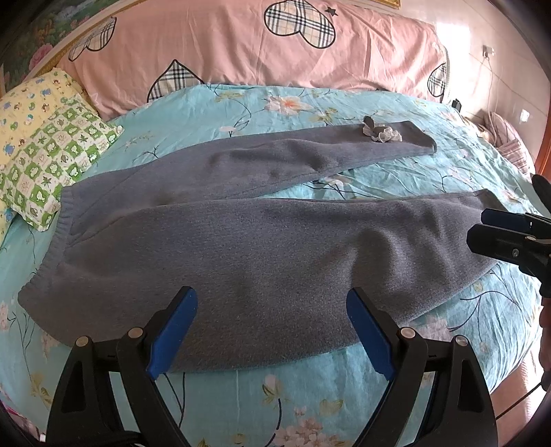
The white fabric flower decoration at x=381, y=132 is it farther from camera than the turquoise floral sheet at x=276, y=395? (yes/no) yes
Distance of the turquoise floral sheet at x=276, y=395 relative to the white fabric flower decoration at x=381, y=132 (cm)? 36.6 centimetres
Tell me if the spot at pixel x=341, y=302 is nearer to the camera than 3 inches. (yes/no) no
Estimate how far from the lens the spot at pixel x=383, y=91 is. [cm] 49.2 centimetres
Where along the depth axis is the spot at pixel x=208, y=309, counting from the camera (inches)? 6.0 inches
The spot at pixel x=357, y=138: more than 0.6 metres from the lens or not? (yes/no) no
